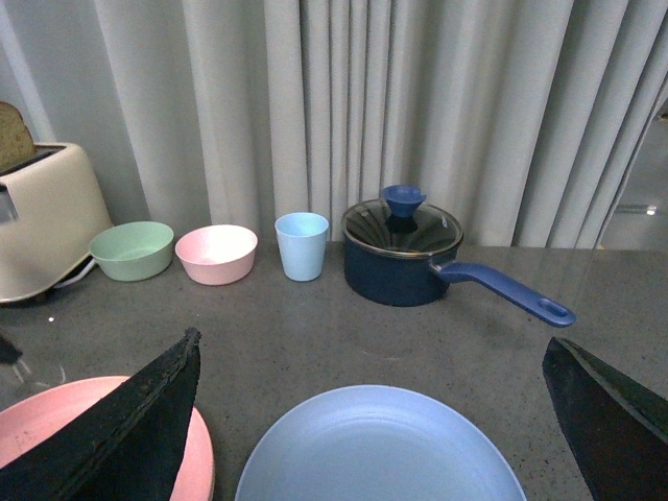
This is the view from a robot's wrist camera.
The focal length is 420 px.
Q1. Can you see whether the cream toaster at [52, 203] or the green bowl at [119, 245] is farther from the camera? Reply in plain English.
A1. The green bowl is further away.

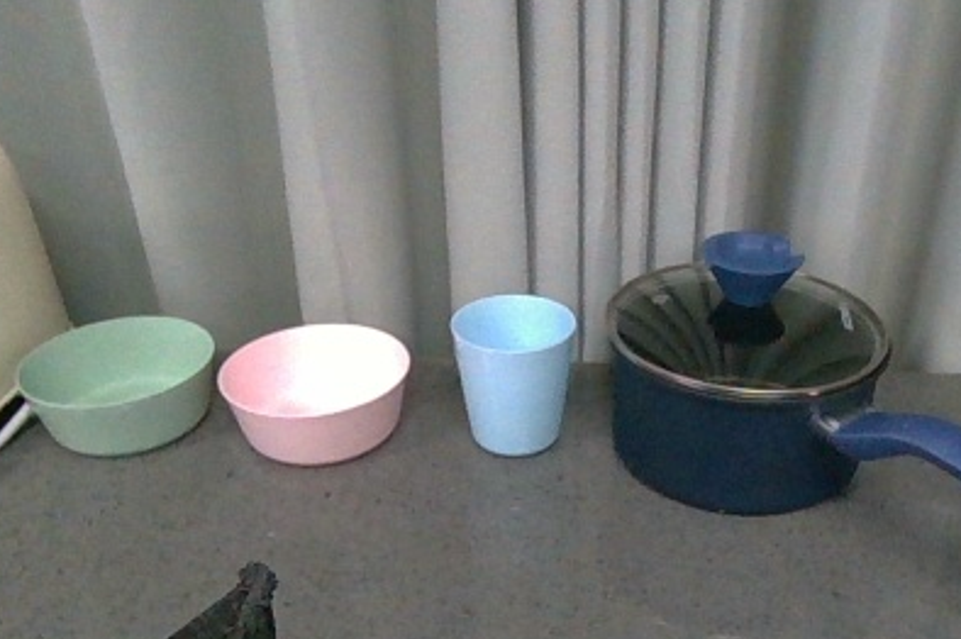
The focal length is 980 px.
Q2. Can you see whether the green bowl at [157, 364] or the light blue cup at [515, 357] is farther from the camera? Reply in plain English.
A2. The green bowl is further away.

